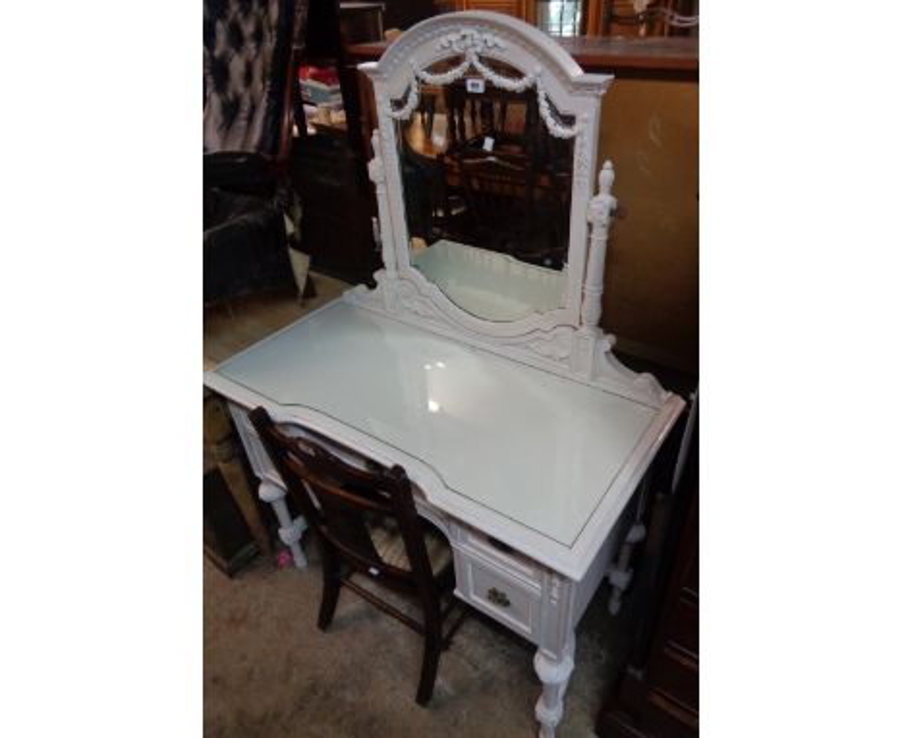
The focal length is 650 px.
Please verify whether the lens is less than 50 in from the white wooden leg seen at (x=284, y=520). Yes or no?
No

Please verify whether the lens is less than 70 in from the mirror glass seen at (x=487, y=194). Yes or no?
Yes

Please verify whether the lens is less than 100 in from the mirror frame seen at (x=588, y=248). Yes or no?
Yes

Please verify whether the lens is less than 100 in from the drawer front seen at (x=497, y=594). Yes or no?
Yes

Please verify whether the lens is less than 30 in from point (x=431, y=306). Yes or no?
No

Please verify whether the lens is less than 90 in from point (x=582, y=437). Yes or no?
Yes

